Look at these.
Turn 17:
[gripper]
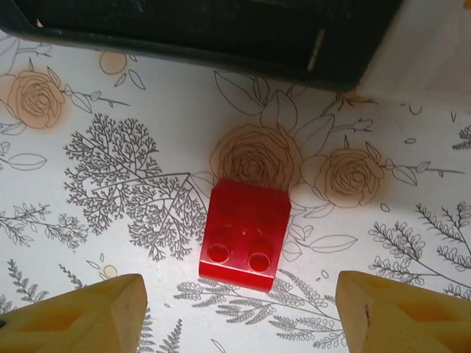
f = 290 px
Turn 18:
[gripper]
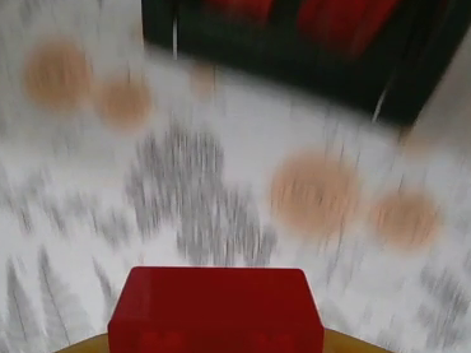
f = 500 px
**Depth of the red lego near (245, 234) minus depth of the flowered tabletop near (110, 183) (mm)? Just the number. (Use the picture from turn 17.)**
-24

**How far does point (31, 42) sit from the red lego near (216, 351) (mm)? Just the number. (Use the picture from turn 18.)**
239

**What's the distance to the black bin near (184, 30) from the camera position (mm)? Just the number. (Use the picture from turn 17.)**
83

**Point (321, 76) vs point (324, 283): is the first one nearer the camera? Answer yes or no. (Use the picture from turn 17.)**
Yes

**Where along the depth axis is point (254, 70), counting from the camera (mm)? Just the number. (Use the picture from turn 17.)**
90

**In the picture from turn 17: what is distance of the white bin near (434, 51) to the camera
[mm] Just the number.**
71

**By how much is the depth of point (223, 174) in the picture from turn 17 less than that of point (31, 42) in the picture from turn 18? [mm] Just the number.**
132

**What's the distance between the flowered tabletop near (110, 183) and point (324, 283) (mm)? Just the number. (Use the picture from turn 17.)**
111

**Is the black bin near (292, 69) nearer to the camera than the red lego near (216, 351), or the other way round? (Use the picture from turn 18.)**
red lego

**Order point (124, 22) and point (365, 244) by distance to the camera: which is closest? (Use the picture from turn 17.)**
point (124, 22)

